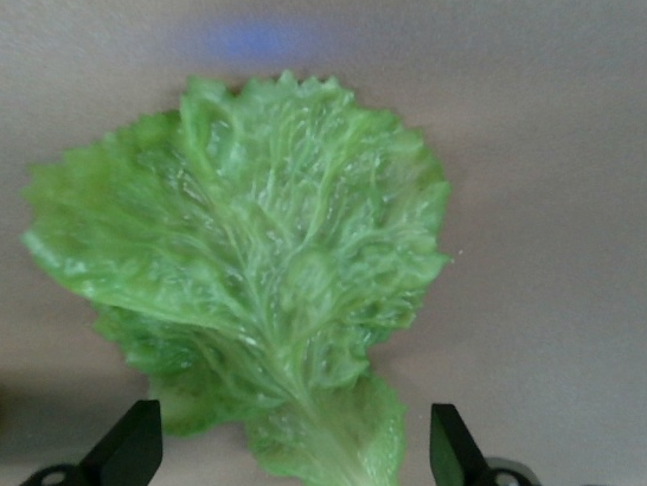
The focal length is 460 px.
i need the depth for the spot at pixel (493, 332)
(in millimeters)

It's roughly 176 millimeters from the lens.

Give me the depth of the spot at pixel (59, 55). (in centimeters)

Estimated at 11.7 centimeters.

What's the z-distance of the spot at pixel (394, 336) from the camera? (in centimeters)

Depth: 17.0 centimeters.

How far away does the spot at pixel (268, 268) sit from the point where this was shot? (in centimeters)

I'd say 13.1 centimeters.

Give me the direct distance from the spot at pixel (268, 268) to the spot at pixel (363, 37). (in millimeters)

Approximately 68 millimeters.

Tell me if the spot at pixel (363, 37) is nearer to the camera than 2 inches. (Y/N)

N

